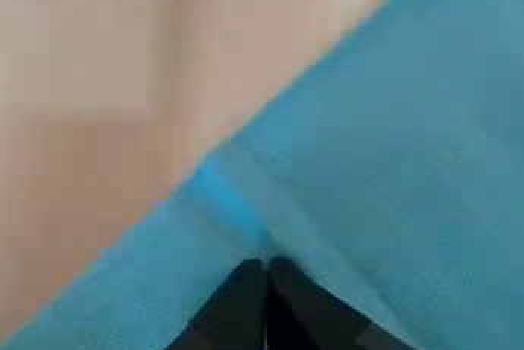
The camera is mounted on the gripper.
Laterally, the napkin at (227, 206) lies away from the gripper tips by 0.8 cm left.
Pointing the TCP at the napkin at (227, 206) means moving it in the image up.
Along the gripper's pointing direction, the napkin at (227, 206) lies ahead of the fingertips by 0.9 cm.
